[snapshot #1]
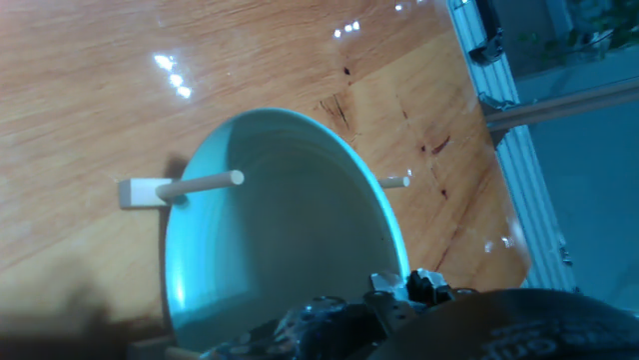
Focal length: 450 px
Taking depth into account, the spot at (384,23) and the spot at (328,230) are 44.2 cm apart.
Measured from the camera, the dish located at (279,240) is 29.1 cm away.
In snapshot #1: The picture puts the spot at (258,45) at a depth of 43.0 cm.
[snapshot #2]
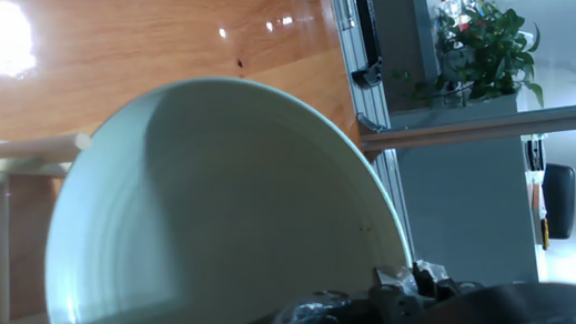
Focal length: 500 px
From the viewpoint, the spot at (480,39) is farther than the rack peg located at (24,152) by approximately 176.8 cm.
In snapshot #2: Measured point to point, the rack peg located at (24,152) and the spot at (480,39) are 206.2 cm apart.
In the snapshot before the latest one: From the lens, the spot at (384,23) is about 60.8 cm away.
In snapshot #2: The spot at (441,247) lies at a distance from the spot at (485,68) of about 77.4 cm.
